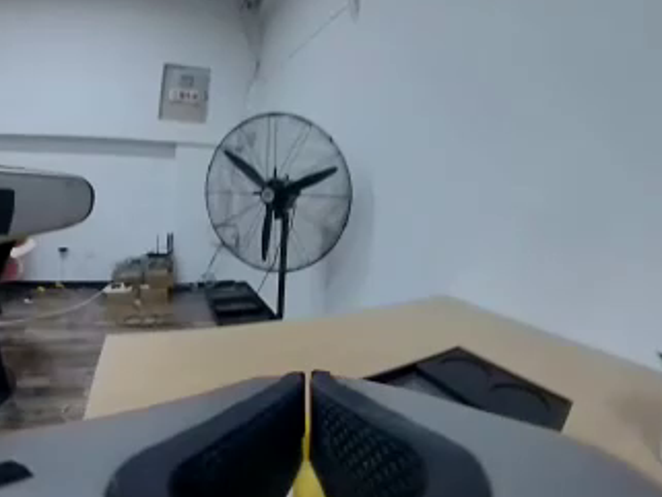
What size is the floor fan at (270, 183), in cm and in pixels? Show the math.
Real size ≈ 74.0 cm
Endpoints: (231, 133), (325, 253)
Size in pixels = √((325 - 231)² + (253 - 133)²) = 152 px
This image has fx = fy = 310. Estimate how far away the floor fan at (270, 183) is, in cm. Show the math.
Depth = focal length × real size / size in pixels = 310 × 74.0 / 152 = 150.9 cm
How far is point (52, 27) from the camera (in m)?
2.031
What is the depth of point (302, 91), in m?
1.982
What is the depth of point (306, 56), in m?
1.922
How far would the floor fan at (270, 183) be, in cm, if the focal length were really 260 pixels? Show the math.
Depth = focal length × real size / size in pixels = 260 × 74.0 / 152 = 126.6 cm
